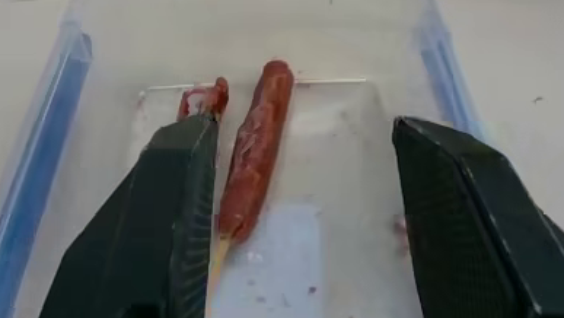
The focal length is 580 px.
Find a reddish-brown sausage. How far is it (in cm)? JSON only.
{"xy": [254, 143], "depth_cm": 22.4}
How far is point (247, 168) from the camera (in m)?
0.22
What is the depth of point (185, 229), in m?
0.07
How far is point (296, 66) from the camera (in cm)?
27.0
